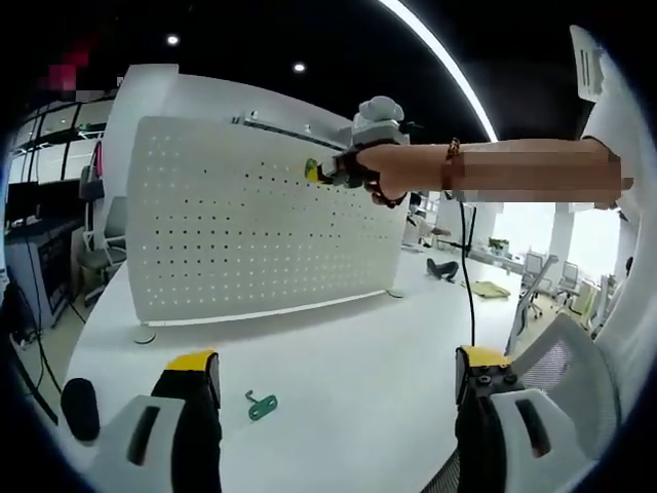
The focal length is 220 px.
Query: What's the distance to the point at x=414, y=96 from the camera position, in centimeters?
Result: 255.5 cm
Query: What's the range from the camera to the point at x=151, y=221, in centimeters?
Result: 25.8 cm
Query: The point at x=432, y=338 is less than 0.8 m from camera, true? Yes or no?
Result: Yes
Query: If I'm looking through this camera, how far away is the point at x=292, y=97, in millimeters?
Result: 2547 mm
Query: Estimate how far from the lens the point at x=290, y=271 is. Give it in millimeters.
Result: 453 mm
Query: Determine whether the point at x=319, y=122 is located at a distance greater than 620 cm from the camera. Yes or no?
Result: No
